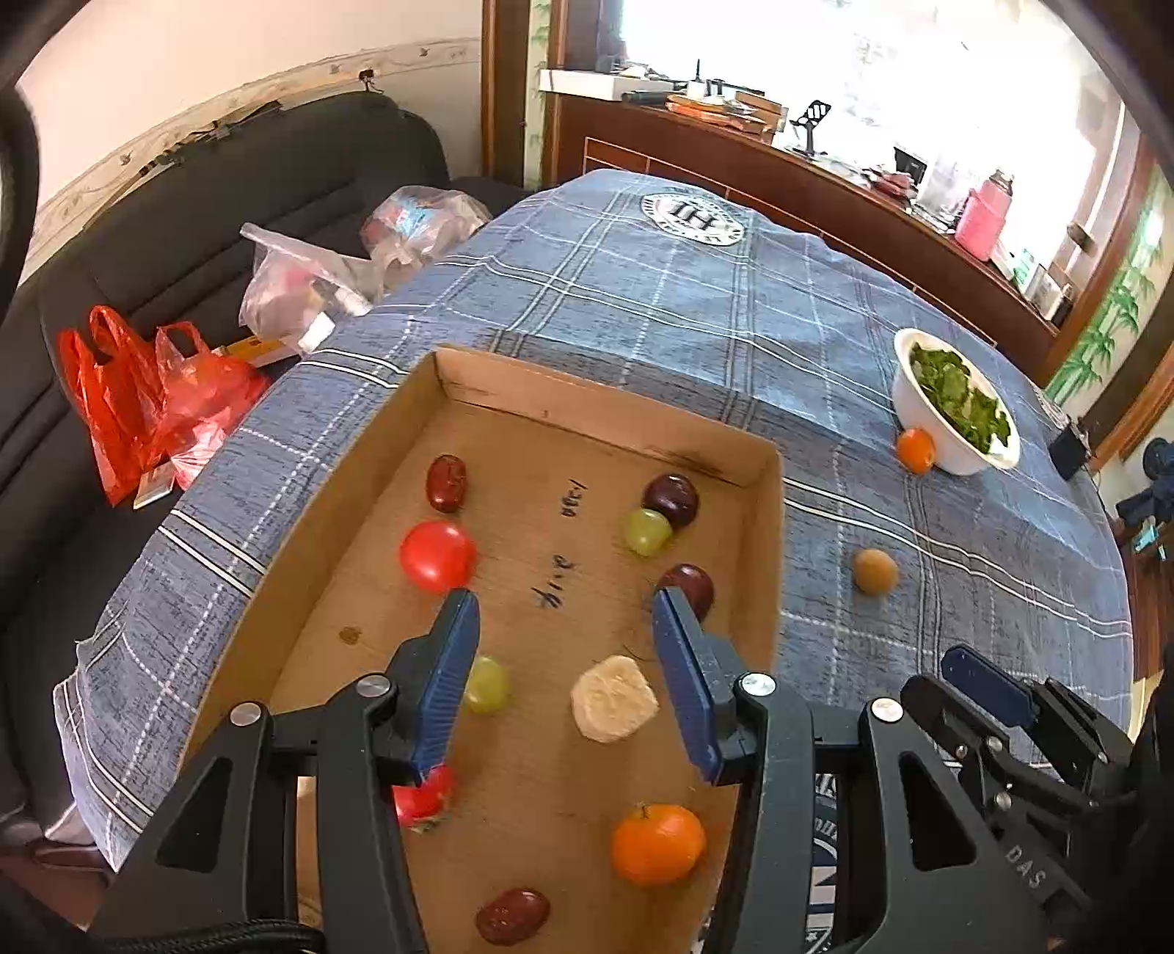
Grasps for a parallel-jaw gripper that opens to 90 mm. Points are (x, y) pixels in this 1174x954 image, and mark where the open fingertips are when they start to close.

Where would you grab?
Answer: [[621, 487], [688, 553]]

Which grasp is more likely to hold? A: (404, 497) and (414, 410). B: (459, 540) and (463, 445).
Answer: B

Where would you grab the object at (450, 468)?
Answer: [[409, 488], [486, 492]]

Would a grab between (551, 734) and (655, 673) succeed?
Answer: Yes

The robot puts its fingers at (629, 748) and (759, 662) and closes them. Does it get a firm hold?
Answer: No

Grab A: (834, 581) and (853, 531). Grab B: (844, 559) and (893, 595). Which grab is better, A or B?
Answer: B

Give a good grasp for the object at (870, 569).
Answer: [[845, 553], [894, 593]]

